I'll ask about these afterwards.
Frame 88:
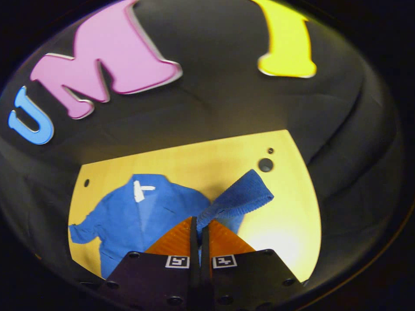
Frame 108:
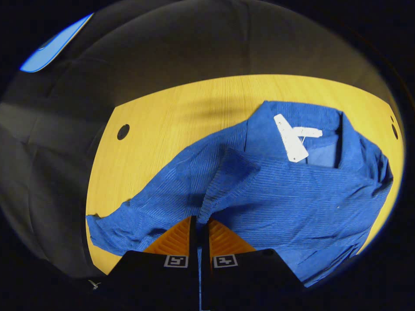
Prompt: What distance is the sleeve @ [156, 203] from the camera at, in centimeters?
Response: 21.5 centimetres.

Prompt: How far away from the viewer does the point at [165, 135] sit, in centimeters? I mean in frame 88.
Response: 43.9 centimetres.

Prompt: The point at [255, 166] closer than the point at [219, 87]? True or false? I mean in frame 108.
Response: True.

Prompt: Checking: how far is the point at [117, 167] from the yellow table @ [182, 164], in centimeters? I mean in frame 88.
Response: 32.5 centimetres.

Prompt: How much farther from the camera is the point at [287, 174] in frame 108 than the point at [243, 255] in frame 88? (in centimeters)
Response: 10.4 centimetres.

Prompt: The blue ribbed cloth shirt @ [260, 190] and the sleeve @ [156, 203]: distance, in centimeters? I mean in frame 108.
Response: 17.0 centimetres.

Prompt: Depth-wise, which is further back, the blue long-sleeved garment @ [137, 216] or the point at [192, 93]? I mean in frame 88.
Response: The blue long-sleeved garment @ [137, 216].

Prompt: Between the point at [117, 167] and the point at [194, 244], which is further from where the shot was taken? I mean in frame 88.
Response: The point at [117, 167].

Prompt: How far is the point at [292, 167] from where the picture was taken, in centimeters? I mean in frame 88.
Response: 39.1 centimetres.

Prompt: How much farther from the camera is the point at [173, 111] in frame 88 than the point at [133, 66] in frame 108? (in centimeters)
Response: 11.0 centimetres.

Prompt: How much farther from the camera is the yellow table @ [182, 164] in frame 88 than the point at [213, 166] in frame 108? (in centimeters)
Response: 27.3 centimetres.

